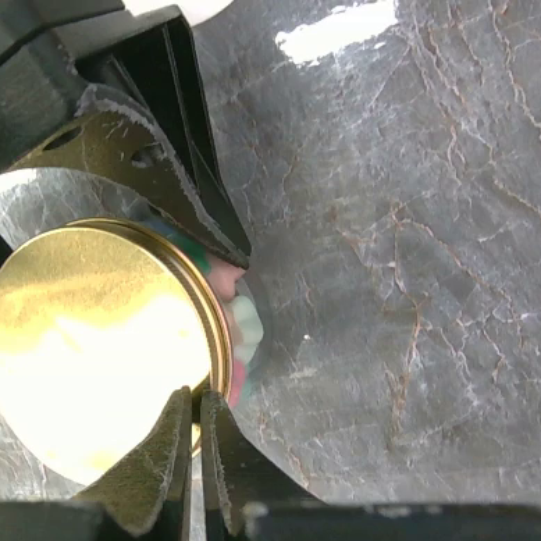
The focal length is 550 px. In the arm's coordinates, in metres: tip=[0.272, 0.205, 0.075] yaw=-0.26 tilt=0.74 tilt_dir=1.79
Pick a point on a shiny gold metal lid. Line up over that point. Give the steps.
Shiny gold metal lid: at (102, 320)
Where the gripper would land: (265, 352)
Error right in the picture ≈ -0.031 m
Error up in the picture ≈ 0.023 m
Picture right, in the arm's axes = (cos(yaw), sin(yaw)) = (cos(-0.26), sin(-0.26)) = (0.966, -0.257)
Picture up, in the arm's axes = (-sin(yaw), cos(yaw)) = (0.257, 0.966)
Move = error right * picture right + error up * picture up = -0.031 * (0.966, -0.257) + 0.023 * (0.257, 0.966) = (-0.024, 0.030) m
Goal = tip + move = (0.272, 0.205) + (-0.024, 0.030) = (0.248, 0.235) m
Distance to move = sqrt((-0.024)^2 + 0.030^2) = 0.038 m
Already lined up (within 0.02 m)? 0.038 >= 0.02, so no
